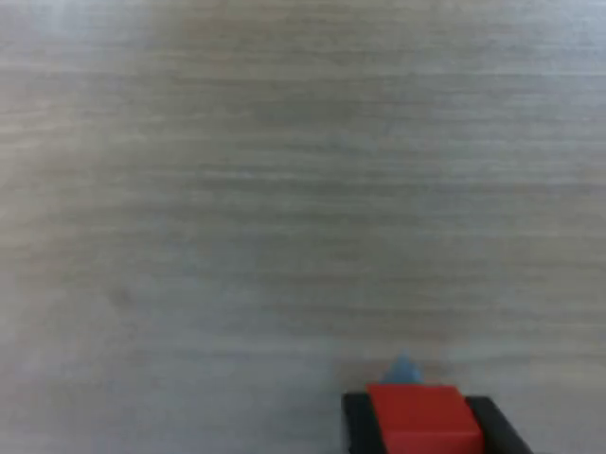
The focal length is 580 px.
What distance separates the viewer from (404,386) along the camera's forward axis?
0.159 m

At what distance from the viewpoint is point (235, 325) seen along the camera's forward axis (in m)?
0.175

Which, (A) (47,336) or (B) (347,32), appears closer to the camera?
(B) (347,32)

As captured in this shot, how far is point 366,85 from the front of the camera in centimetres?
15.8

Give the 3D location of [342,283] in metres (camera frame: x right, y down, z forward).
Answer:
(0.012, 0.016, 0.172)

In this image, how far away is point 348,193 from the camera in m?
0.165

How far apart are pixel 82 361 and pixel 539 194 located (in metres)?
0.144

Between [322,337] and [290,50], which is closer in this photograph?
[290,50]

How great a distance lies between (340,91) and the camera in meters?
0.158

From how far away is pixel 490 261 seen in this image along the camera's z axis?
170 millimetres

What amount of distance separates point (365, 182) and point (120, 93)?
72 millimetres

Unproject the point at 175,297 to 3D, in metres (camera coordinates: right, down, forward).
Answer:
(-0.038, 0.021, 0.173)

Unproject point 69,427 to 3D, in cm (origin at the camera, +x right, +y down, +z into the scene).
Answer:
(-7.3, 6.3, 18.4)

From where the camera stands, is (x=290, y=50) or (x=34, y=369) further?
(x=34, y=369)

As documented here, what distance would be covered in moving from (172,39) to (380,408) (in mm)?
111

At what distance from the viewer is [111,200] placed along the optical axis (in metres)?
0.166

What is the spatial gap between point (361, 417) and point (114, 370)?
80mm

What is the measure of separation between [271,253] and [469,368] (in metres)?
0.070

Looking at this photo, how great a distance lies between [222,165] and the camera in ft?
0.536

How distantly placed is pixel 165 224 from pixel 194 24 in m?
0.056

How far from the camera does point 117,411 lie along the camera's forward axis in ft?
0.600
